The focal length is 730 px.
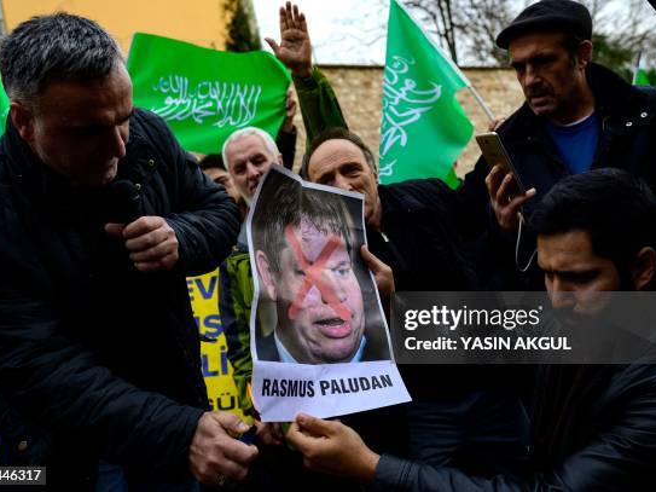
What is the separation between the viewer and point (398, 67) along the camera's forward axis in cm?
409

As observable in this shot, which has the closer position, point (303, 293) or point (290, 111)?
point (303, 293)

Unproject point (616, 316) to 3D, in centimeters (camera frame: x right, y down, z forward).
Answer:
(64, 15, 161)

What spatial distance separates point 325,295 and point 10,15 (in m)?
14.4

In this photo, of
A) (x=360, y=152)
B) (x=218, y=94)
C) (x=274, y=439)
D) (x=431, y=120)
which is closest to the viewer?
(x=274, y=439)

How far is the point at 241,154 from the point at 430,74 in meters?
1.31

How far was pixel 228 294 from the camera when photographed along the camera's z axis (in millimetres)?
2475

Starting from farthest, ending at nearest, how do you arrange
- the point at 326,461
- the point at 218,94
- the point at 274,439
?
the point at 218,94 → the point at 274,439 → the point at 326,461

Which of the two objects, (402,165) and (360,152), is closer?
(360,152)

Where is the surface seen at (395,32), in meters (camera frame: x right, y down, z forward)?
(0.38, -1.21, 4.12)

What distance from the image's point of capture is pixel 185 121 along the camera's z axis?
186 inches

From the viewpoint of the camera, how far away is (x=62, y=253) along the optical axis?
4.99 feet

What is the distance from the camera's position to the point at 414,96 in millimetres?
4050

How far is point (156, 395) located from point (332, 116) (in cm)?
166

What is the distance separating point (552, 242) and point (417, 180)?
2.57ft

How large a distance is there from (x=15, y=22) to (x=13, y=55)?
1410 centimetres

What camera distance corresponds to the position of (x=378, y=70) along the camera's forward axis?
42.3 feet

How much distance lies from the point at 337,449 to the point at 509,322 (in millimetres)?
832

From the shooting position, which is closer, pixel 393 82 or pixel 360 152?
pixel 360 152

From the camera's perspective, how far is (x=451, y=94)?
3982 millimetres

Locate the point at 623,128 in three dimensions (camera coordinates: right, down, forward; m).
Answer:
(0.95, -0.38, 2.36)

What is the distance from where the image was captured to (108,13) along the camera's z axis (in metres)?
14.2

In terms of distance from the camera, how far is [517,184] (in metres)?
2.11
